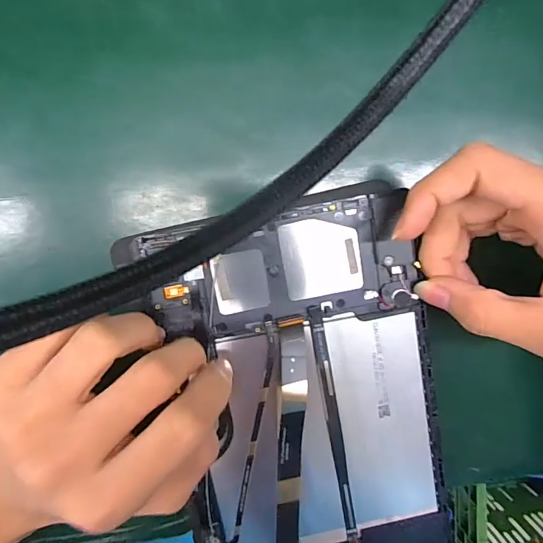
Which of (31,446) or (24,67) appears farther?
(24,67)

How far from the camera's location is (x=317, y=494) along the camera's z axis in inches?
9.85

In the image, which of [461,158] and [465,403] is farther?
[465,403]

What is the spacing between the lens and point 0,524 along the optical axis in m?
0.202

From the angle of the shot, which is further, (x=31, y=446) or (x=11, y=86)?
(x=11, y=86)

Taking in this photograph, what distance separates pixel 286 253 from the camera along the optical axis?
0.232 m

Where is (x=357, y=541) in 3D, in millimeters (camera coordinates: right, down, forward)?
(53, 167, 254)

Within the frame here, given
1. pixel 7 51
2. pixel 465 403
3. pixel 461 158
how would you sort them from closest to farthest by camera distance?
1. pixel 461 158
2. pixel 7 51
3. pixel 465 403

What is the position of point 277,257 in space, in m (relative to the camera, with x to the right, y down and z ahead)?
(0.003, -0.007, 0.231)

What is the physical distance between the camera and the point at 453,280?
0.222 metres

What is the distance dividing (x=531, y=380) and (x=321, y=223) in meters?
0.178

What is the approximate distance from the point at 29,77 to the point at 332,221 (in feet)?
0.576

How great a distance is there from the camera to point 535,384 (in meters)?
0.278

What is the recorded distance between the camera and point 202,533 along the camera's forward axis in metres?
0.244

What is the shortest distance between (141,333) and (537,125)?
10.43 inches

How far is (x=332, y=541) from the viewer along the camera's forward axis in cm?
25.5

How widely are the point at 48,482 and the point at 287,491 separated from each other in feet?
0.465

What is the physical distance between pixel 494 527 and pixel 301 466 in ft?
2.311

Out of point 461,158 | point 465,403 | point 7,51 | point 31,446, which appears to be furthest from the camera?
point 465,403

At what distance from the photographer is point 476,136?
0.269 meters

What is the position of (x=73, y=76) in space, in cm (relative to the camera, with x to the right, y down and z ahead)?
(-10.4, -10.2, 23.2)

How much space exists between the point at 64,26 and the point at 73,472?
0.217m

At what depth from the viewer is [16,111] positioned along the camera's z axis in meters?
0.230
